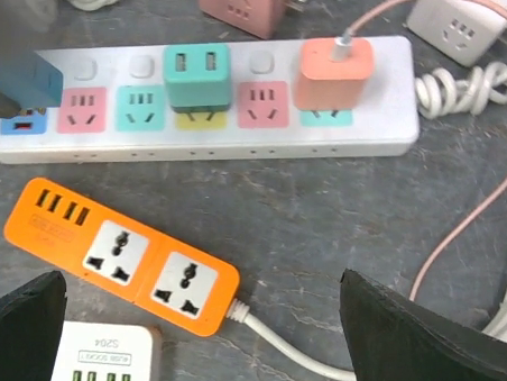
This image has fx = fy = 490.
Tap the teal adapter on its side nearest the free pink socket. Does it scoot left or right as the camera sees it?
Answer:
Right.
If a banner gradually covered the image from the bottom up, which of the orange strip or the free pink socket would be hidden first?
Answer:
The orange strip.
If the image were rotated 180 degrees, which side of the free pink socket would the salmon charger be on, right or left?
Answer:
Left.
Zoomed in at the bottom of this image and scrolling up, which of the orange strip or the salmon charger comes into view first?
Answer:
The orange strip.
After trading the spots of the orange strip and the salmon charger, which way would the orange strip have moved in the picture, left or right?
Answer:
Right.
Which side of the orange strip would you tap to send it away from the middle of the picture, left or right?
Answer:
Right.
